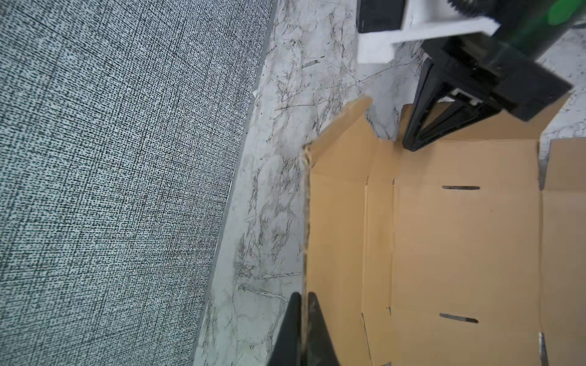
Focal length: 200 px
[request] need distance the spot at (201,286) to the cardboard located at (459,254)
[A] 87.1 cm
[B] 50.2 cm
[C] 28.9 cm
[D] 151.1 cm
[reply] [B] 50.2 cm
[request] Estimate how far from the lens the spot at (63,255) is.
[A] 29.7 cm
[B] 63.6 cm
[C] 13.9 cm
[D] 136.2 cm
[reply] [A] 29.7 cm
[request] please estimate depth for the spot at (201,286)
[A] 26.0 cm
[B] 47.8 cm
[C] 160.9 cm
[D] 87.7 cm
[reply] [B] 47.8 cm
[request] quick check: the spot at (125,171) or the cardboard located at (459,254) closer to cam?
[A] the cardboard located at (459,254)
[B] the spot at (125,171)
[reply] [A] the cardboard located at (459,254)
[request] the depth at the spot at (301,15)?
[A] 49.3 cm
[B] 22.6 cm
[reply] [A] 49.3 cm
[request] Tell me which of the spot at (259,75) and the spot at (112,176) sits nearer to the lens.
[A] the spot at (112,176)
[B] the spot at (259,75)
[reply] [A] the spot at (112,176)
